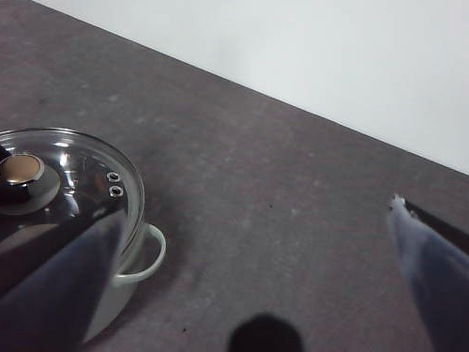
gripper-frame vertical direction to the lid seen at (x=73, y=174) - Down
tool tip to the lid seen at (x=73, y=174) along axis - 34 centimeters
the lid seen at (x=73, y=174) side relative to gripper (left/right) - Left
